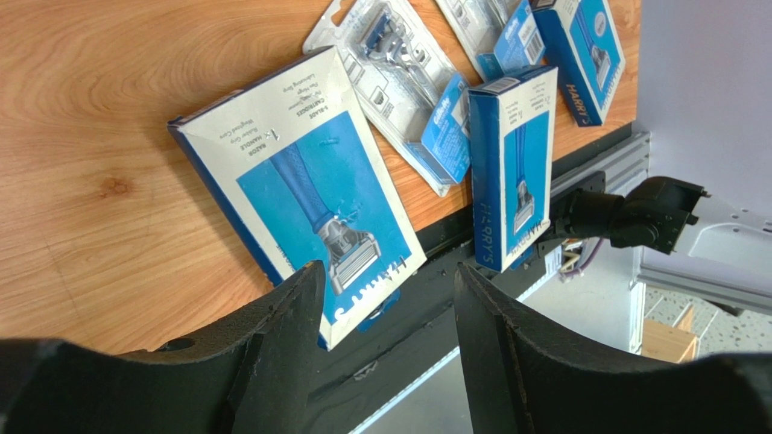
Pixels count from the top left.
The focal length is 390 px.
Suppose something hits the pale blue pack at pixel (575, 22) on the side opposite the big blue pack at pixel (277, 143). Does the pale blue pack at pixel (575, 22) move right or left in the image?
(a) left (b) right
(a) left
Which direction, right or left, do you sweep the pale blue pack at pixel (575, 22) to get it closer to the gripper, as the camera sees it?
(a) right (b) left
(b) left
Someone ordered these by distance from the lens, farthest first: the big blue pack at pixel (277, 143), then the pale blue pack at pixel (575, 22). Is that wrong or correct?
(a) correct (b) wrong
(b) wrong
